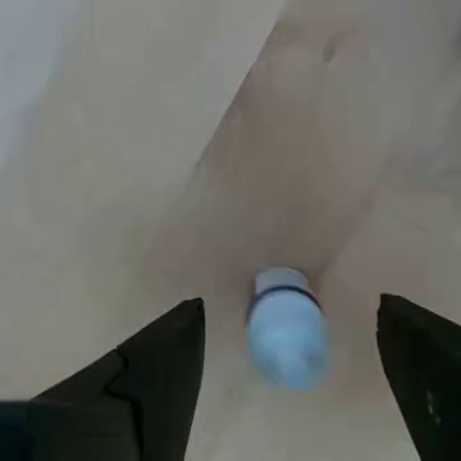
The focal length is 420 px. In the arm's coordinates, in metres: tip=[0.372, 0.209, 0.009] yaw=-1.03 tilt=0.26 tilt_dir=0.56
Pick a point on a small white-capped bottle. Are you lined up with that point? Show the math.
Small white-capped bottle: at (283, 325)
Spot straight below the gripper: (287, 307)
Gap right in the image: about -0.003 m
Gap up in the image: about 0.002 m
Image right, in the arm's axes = (cos(yaw), sin(yaw)) = (cos(-1.03), sin(-1.03)) = (0.515, -0.857)
Image up, in the arm's axes = (-sin(yaw), cos(yaw)) = (0.857, 0.515)
Move = gap right * image right + gap up * image up = -0.003 * (0.515, -0.857) + 0.002 * (0.857, 0.515) = (0.000, 0.004) m
Goal = tip + move = (0.372, 0.209) + (0.000, 0.004) = (0.372, 0.213) m
Length of the move = sqrt(0.000^2 + 0.004^2) = 0.004 m
Lined up (within 0.02 m)? 0.004 < 0.02, so yes
